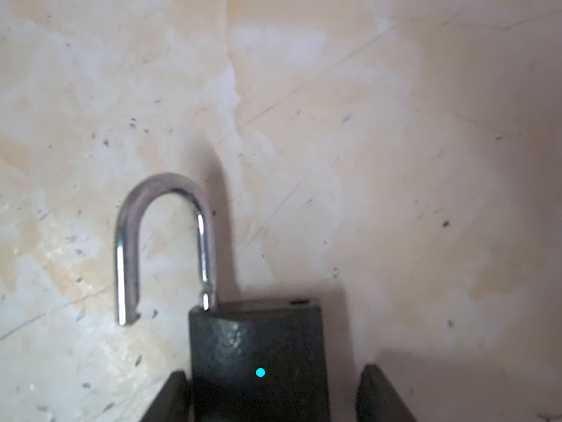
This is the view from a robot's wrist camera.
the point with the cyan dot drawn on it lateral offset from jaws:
0.001 m to the left
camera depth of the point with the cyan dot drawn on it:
0.088 m
